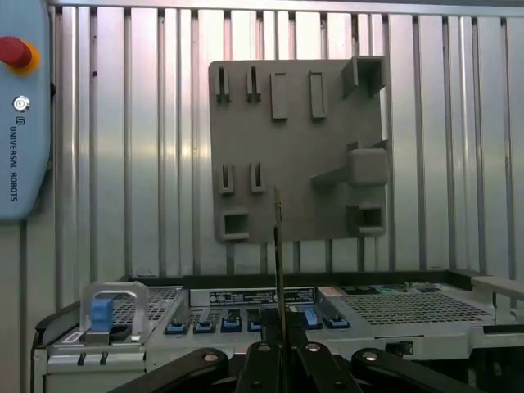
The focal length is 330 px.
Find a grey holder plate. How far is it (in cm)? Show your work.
Position in the image: (290, 120)
Endpoints: (296, 60), (302, 239)
Size in the image = sqrt((302 - 296)^2 + (239 - 60)^2) = 179 px
True size: about 21.4 cm
Distance = focal length * true size / size in the image = 330 * 21.4 / 179 = 39.5 cm
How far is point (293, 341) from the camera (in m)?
0.129
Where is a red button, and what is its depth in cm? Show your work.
Position in the image: (15, 53)
Endpoints: (15, 38), (15, 68)
Size in the image = 68 - 38 = 30 px
True size: about 2.9 cm
Distance = focal length * true size / size in the image = 330 * 2.9 / 30 = 31.9 cm
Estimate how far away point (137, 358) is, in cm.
21.1
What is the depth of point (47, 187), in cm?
37.1
